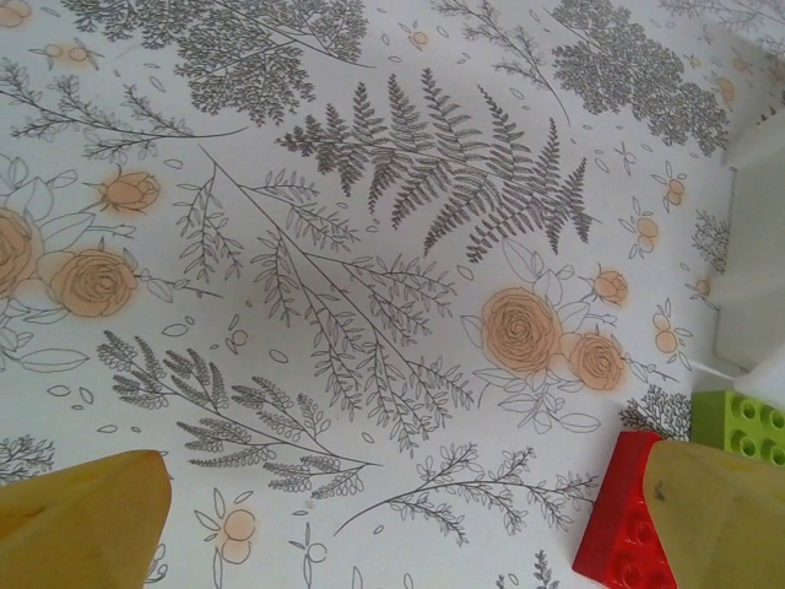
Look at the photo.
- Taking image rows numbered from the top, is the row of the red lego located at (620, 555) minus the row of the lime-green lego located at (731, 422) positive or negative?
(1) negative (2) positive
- 2
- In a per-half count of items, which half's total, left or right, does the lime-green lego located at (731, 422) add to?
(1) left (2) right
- 2
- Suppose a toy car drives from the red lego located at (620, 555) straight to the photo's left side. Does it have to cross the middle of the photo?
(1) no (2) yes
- 2
